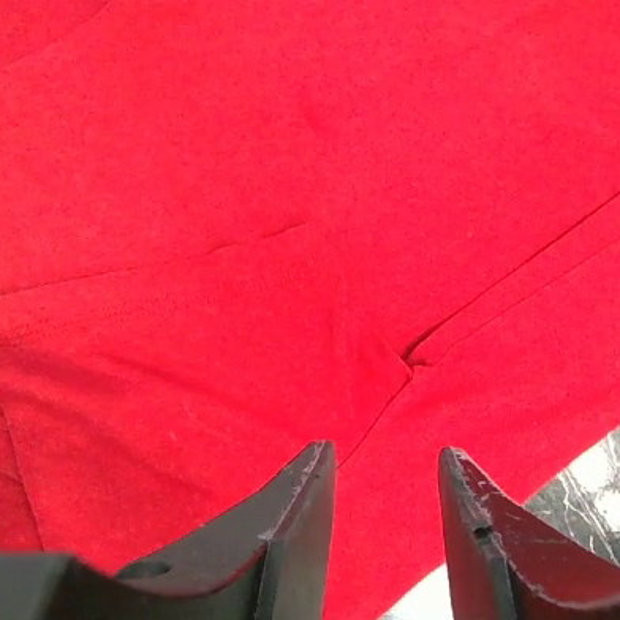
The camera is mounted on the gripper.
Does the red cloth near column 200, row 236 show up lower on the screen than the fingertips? no
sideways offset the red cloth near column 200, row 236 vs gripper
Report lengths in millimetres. left 103 millimetres
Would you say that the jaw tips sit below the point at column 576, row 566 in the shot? no
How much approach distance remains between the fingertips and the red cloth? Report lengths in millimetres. ~189 millimetres
